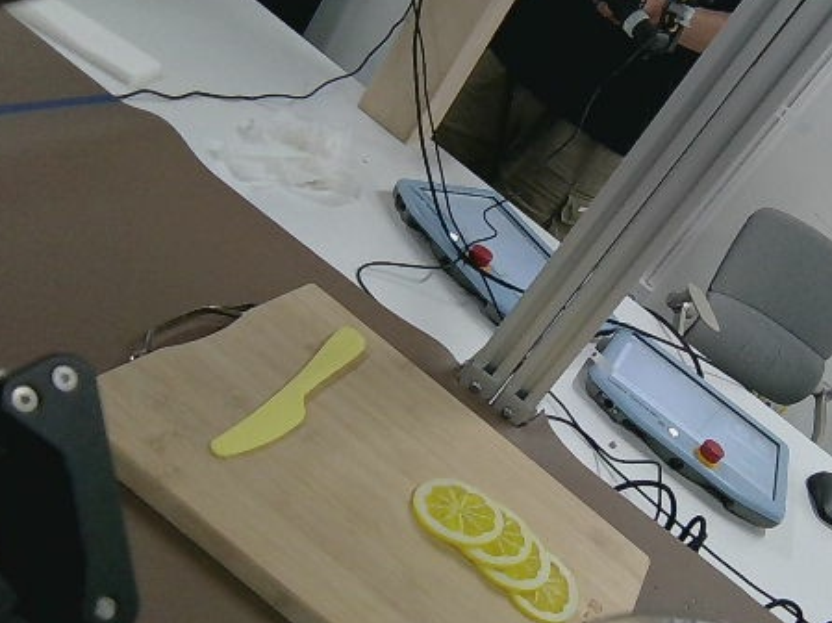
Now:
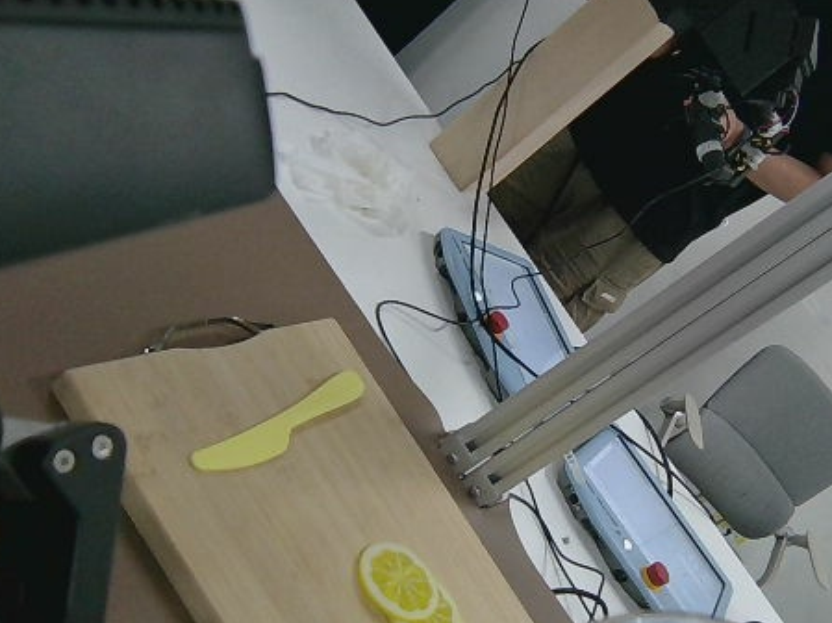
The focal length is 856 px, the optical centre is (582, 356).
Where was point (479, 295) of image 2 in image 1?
[454, 235]
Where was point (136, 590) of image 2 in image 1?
[197, 587]
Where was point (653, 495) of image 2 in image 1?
[684, 380]
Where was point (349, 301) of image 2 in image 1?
[324, 265]
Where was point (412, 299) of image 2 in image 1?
[389, 256]
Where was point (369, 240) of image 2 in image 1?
[328, 211]
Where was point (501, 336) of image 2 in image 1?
[488, 268]
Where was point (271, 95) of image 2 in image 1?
[181, 98]
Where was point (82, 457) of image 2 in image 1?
[45, 392]
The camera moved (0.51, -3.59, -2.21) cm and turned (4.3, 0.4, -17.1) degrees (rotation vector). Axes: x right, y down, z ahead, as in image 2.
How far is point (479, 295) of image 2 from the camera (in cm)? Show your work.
In image 1: (454, 235)
Lens distortion: small
Corrected for the turn = (454, 235) rotated by (-4.3, -0.4, 17.1) degrees = (481, 266)
Disparity in y = 266 - 295 = -29 px
Pixels from centre = 266 - 356 = -90 px
Depth = (focal length × move down - pixels from centre × move ahead) / disparity = (856 × (-3.59) - (-90) × (-2.21)) / (-29) = (-3073.04 - 198.9) / (-29) = -3271.94 / (-29) = 112.8 cm
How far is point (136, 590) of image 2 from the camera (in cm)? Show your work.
In image 1: (197, 587)
Lens distortion: small
Corrected for the turn = (197, 587) rotated by (-4.3, -0.4, 17.1) degrees = (121, 529)
Disparity in y = 529 - 590 = -61 px
Pixels from centre = 529 - 356 = 173 px
Depth = (focal length × move down - pixels from centre × move ahead) / disparity = (856 × (-3.59) - 173 × (-2.21)) / (-61) = (-3073.04 - (-382.33)) / (-61) = -2690.71 / (-61) = 44.1 cm
